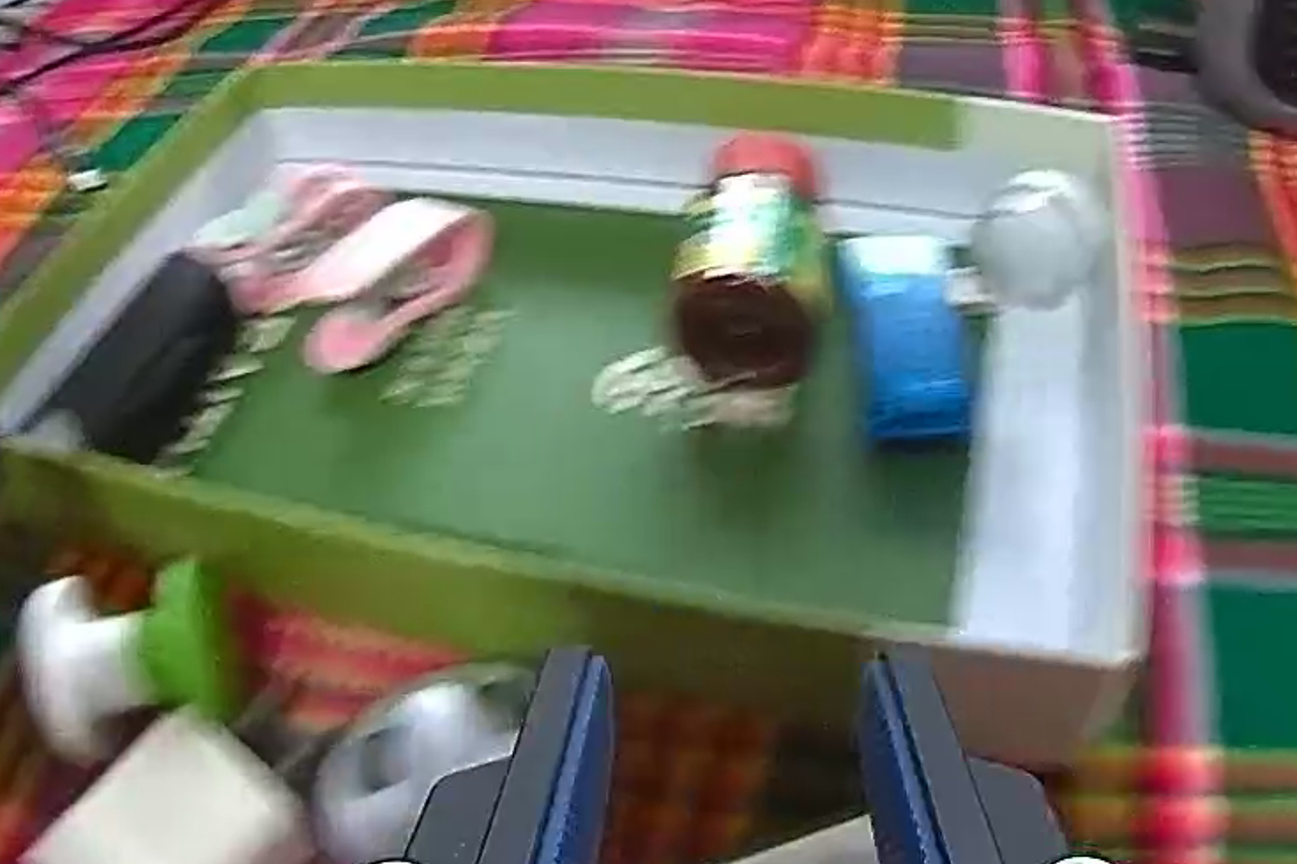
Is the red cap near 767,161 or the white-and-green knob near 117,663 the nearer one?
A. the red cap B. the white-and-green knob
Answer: B
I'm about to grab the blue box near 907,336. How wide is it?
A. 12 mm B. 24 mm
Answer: B
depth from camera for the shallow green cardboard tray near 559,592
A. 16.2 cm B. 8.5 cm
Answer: A
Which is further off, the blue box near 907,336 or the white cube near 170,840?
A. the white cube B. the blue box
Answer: B
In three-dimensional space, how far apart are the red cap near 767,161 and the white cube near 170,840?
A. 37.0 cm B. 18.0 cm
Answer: B
